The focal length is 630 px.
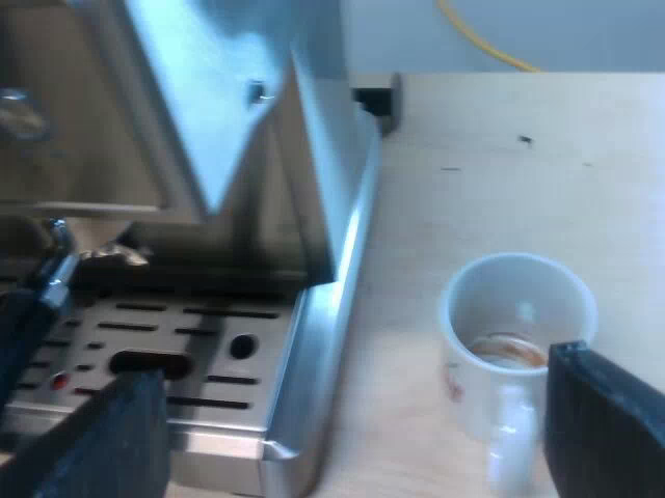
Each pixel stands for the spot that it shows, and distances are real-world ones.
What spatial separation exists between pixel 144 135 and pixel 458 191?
378 mm

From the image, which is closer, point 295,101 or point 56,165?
point 56,165

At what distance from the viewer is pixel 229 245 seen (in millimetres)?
420

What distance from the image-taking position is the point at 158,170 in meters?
0.212

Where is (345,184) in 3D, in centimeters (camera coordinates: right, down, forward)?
(0.3, -5.4, 44.9)

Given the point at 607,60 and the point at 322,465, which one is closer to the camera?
the point at 322,465

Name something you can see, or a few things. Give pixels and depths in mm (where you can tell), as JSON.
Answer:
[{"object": "table", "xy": [499, 166], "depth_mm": 553}, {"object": "white mug", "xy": [521, 311], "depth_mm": 397}, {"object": "coffee machine", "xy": [260, 125]}, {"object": "drip tray", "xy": [177, 354], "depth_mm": 403}]

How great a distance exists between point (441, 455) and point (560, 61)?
93.8 cm

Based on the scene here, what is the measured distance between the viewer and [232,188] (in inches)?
14.83

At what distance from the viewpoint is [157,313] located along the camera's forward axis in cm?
42.6

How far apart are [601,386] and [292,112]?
0.892 ft

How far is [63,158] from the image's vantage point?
21.2cm

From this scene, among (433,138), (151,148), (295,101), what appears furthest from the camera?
(433,138)

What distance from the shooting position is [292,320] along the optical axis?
408 mm

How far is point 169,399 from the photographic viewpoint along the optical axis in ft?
1.251

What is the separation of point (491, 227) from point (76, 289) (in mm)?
316

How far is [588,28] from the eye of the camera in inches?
42.64

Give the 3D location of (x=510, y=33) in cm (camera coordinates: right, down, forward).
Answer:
(29.6, -39.8, 112.1)
